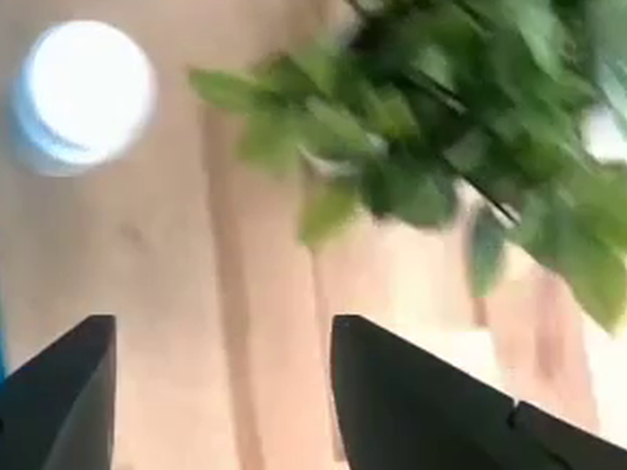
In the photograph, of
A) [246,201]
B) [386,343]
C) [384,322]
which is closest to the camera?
[386,343]

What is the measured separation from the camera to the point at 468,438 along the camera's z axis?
0.074 metres

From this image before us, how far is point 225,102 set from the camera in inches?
7.45

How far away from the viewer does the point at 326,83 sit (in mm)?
206

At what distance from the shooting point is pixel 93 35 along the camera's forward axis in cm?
19.0

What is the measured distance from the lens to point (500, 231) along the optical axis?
215 millimetres

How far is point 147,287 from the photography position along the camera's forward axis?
268 mm

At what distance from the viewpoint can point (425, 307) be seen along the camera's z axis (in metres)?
0.331

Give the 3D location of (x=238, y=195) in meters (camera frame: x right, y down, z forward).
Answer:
(-0.031, -0.016, 0.287)

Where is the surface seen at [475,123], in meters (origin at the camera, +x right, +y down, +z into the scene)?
(0.041, -0.029, 0.198)

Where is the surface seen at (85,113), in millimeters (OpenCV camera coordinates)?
(-64, -34, 189)

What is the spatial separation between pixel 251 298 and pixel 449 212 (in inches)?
4.10

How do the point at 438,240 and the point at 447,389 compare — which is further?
the point at 438,240

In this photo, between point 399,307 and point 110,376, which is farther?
point 399,307

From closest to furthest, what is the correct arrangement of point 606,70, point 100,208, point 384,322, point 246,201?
point 606,70, point 100,208, point 246,201, point 384,322

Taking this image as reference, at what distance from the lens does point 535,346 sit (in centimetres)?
36.1

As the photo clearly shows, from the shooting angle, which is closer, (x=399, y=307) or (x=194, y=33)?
(x=194, y=33)

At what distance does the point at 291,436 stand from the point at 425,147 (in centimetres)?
14.7

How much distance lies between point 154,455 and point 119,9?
0.174 meters

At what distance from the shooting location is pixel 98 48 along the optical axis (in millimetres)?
191

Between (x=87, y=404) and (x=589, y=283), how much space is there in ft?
0.505

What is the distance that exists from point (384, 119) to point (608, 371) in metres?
0.242
